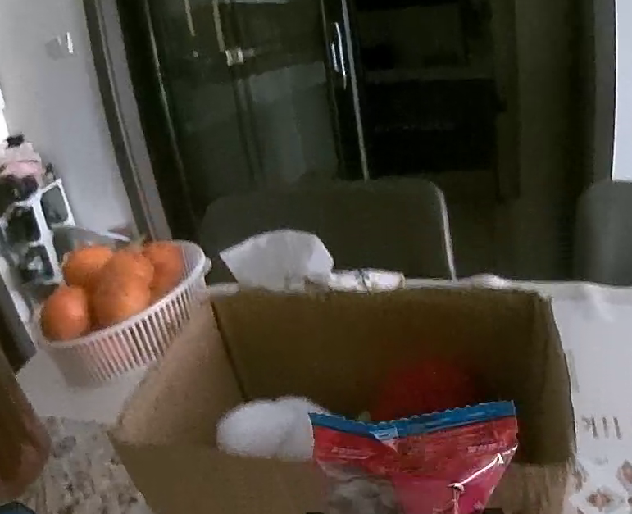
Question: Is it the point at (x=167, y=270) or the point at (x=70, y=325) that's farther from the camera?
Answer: the point at (x=167, y=270)

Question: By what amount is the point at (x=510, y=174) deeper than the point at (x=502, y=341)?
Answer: around 4.1 ft

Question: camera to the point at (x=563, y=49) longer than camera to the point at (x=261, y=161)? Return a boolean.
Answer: false

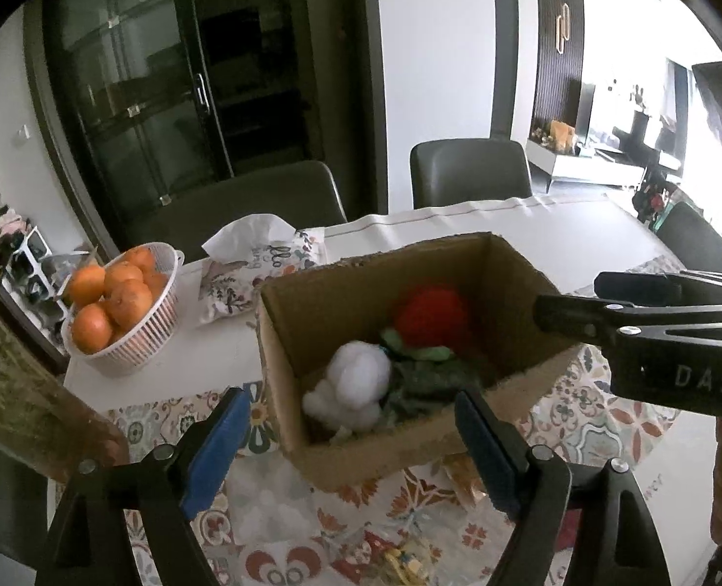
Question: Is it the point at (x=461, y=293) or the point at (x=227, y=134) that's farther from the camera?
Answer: the point at (x=227, y=134)

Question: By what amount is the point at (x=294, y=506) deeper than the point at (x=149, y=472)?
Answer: around 0.6 ft

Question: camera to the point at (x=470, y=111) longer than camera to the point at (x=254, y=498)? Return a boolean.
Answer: true

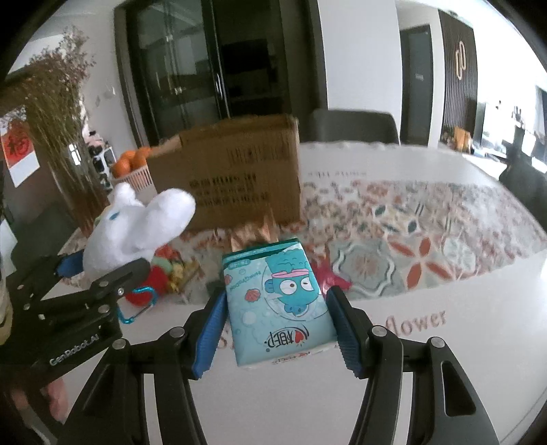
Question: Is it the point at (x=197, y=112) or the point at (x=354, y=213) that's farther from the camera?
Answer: the point at (x=197, y=112)

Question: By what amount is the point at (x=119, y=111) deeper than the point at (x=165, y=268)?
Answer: around 3.0 ft

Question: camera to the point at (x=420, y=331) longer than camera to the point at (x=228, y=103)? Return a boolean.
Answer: false

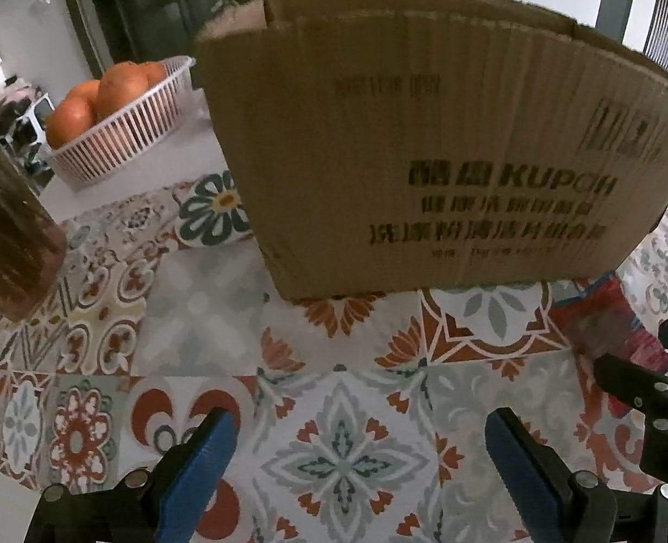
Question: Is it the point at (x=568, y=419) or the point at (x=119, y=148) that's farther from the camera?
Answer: the point at (x=119, y=148)

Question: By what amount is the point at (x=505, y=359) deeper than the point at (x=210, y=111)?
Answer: around 0.2 ft

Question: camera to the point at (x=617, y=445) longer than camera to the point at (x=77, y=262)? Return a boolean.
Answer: false

